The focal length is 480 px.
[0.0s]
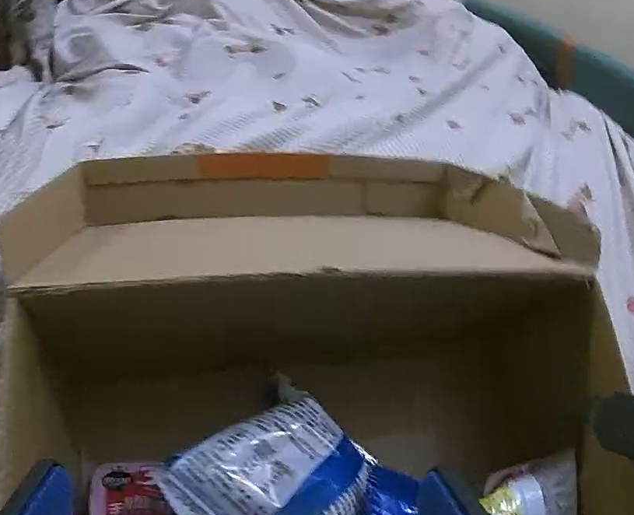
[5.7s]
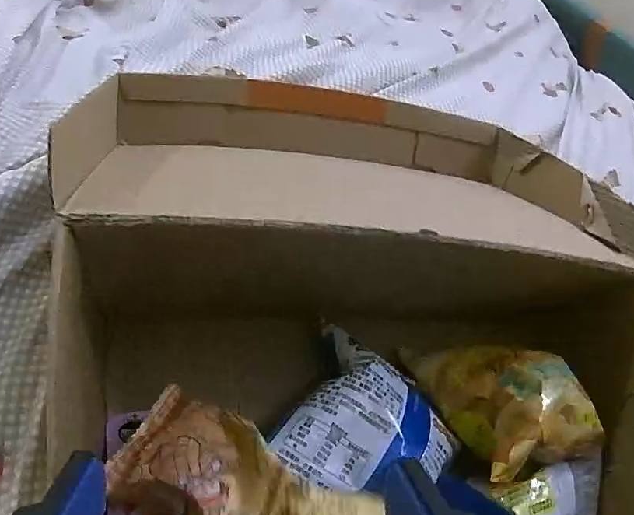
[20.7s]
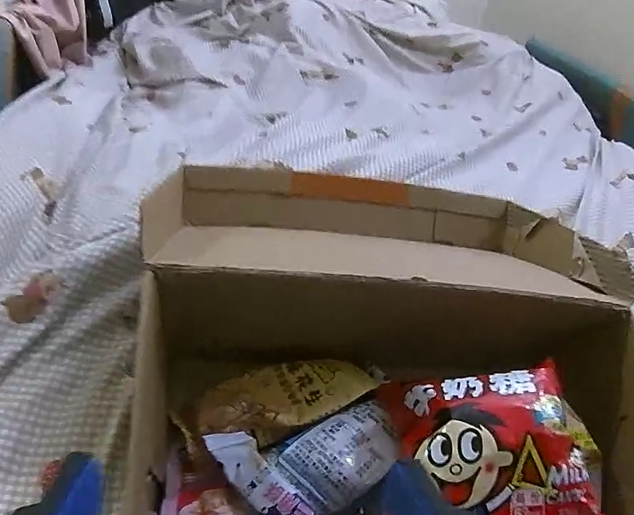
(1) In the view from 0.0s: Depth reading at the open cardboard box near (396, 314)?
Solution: 22.8 centimeters
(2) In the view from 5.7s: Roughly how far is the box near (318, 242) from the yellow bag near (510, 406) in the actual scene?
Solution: 12.5 centimeters
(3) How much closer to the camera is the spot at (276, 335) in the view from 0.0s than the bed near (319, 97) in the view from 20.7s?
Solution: 60.7 centimeters
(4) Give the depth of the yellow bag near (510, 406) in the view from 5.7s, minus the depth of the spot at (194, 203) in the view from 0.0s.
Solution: -12.8 centimeters
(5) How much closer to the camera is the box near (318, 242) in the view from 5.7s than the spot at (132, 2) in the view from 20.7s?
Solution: 88.4 centimeters
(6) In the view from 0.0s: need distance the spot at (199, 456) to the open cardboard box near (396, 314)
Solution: 11.2 centimeters
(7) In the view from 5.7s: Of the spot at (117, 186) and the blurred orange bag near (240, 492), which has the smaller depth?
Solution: the blurred orange bag near (240, 492)
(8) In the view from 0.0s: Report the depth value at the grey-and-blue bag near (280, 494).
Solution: 18.2 centimeters
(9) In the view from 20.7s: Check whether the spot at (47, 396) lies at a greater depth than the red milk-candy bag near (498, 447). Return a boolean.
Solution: true
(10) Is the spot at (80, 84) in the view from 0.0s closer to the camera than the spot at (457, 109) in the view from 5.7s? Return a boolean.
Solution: false
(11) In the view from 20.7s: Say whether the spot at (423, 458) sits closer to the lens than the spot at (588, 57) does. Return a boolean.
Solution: true
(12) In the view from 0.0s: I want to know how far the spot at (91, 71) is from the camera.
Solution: 69.7 centimeters
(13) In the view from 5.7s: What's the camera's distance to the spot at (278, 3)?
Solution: 70.3 centimeters
